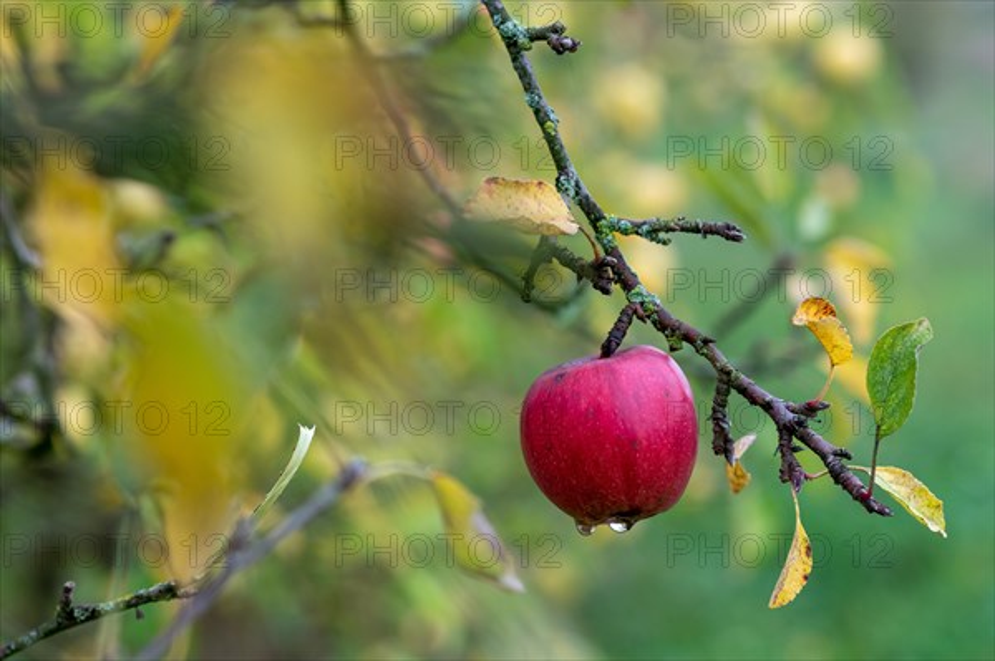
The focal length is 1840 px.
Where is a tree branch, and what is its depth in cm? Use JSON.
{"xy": [674, 227], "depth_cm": 66.9}
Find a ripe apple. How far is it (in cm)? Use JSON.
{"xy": [611, 436], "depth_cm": 71.9}
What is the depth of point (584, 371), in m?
0.730
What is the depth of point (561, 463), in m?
0.726
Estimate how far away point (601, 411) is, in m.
0.721
